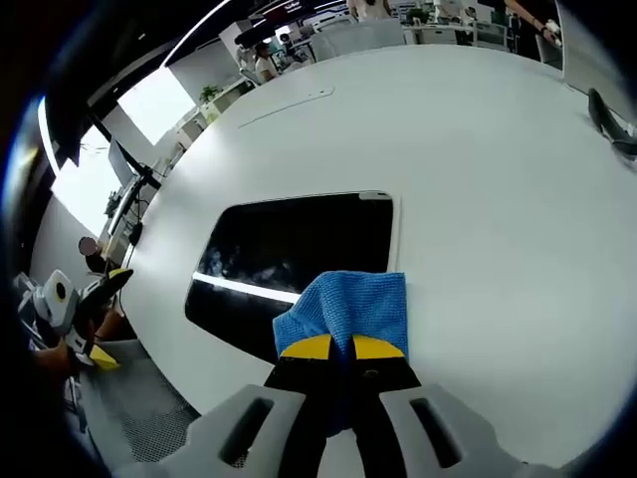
Query: closer to camera: the spot at pixel (437, 108) or the spot at pixel (368, 189)?
Result: The nearer one is the spot at pixel (368, 189).
Query: Is the camera more than 14 cm away from the spot at pixel (463, 143)? (Y/N)
Result: Y
Query: What's the as-the-crow-flies distance from the spot at pixel (437, 108) to the spot at pixel (463, 143)? (in cm)
Result: I get 9.6 cm.
Query: Say how much deeper the spot at pixel (451, 207) sits than the spot at pixel (454, 308). (in cm)
Result: Just about 3.5 cm.
Query: How far are the spot at pixel (451, 207) and the spot at pixel (454, 308) from each other? (in cm)
Result: About 8.3 cm.
Query: Please tell me the depth of the spot at pixel (170, 367) as seen from the camera. (in cm)
Result: Looks like 17.4 cm.
Query: dist the spot at pixel (170, 367) to the spot at pixel (483, 339)? (in cm)
Result: The distance is about 33.1 cm.
Query: Find the distance between the spot at pixel (483, 339) and the camera. (in cm)
Result: 9.9 cm, roughly.
